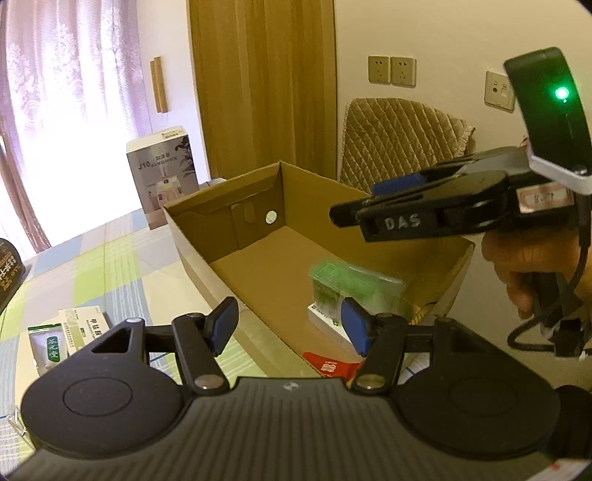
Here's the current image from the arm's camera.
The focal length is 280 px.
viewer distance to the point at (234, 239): 45.8 cm
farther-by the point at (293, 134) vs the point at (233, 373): 56.4 cm
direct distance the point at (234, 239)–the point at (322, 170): 63.5 cm
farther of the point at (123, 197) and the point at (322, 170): the point at (123, 197)
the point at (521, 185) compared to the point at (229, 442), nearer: the point at (229, 442)
